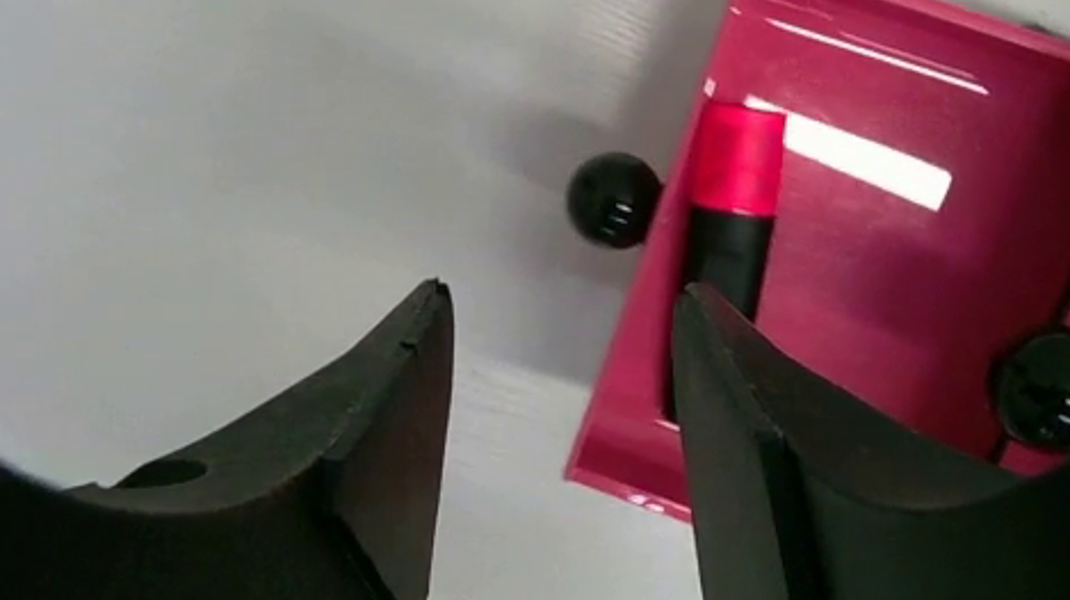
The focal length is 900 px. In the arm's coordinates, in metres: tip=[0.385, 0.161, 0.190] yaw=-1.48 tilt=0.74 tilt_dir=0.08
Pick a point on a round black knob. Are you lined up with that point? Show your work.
Round black knob: pixel (612, 190)
Where the gripper would land if it went straight down: (564, 185)
Error right in the image ≈ 0.015 m
Error up in the image ≈ 0.001 m
Image right, in the arm's axes = (cos(yaw), sin(yaw)) = (cos(-1.48), sin(-1.48)) = (0.091, -0.996)
Image up, in the arm's axes = (-sin(yaw), cos(yaw)) = (0.996, 0.091)
Move = error right × image right + error up × image up = 0.015 × (0.091, -0.996) + 0.001 × (0.996, 0.091) = (0.002, -0.015) m
Goal = tip + move = (0.385, 0.161) + (0.002, -0.015) = (0.387, 0.146) m
Length of the move = √(0.002² + (-0.015)²) = 0.015 m
Lined up (within 0.02 m)? 0.015 < 0.02, so yes
